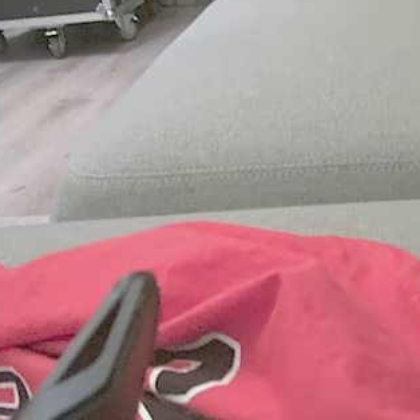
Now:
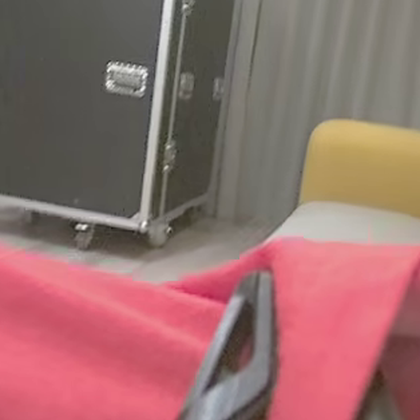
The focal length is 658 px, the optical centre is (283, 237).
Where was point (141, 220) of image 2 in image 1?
[105, 9]
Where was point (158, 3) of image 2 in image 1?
out of view
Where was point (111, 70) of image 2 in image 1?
out of view
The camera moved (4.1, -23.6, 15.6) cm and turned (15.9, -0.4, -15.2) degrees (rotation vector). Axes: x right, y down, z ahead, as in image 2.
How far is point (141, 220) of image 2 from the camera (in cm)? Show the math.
Match in image 1: (105, 9)
Lens distortion: small
Corrected for the turn = (105, 9) rotated by (-15.9, 0.4, 15.2) degrees = (159, 163)
Disparity in y = 163 − 220 = -57 px
Pixels from centre = 163 − 237 = -74 px
Depth = (focal length × move down − pixels from centre × move ahead) ÷ disparity = (658 × (-23.6) − (-74) × 15.6) ÷ (-57) = (-15528.8 − (-1154.4)) ÷ (-57) = -14374.4 ÷ (-57) = 252.2 cm
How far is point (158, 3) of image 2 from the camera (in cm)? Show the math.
Match in image 1: out of view, so can't triangulate
Depth ≈ 236.0 cm
